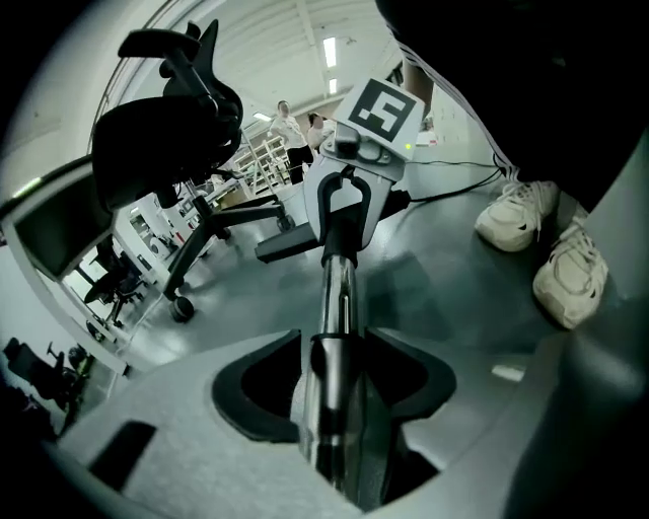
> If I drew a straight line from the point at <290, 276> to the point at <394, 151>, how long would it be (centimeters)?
27.0
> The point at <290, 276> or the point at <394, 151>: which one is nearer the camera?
point at <394, 151>
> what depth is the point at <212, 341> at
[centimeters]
23.6
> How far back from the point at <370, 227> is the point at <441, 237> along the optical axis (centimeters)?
5.3
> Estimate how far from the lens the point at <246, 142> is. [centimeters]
162.8
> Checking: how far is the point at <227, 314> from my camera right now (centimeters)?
28.0
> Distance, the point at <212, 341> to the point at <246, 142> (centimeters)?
236.7
